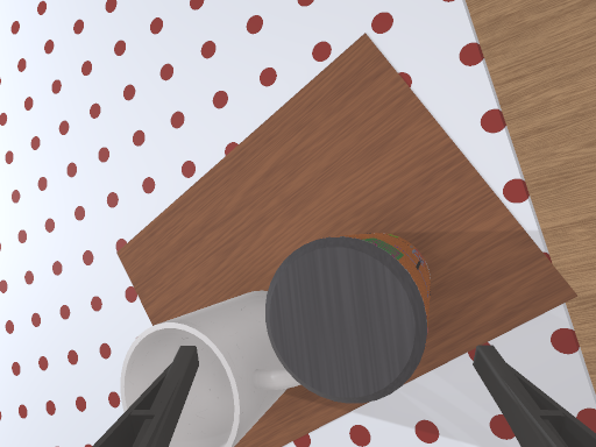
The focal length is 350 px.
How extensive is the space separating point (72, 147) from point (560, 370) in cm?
45.6

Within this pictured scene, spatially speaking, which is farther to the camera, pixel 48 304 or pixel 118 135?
pixel 48 304

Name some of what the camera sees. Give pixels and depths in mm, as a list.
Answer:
- mug [211, 385]: 258 mm
- can [350, 314]: 134 mm

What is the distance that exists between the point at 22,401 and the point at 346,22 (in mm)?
505

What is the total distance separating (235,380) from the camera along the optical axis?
17.4cm

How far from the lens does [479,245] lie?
0.228 metres

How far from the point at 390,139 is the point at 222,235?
15.5 cm

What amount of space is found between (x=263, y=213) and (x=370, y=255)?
0.536 feet

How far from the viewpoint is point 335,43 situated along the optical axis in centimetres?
26.5

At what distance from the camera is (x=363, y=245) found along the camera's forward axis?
0.135 m

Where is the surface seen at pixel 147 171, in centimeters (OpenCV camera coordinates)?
(-14.2, -4.9, 33.0)

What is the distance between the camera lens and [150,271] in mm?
326

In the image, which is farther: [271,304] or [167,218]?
[167,218]

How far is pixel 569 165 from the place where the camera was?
0.740 m

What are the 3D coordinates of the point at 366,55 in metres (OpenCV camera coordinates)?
(0.050, -0.123, 0.256)

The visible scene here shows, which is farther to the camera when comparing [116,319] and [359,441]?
[116,319]

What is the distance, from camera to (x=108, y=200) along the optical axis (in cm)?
34.7

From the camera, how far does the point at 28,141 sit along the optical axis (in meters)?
0.393
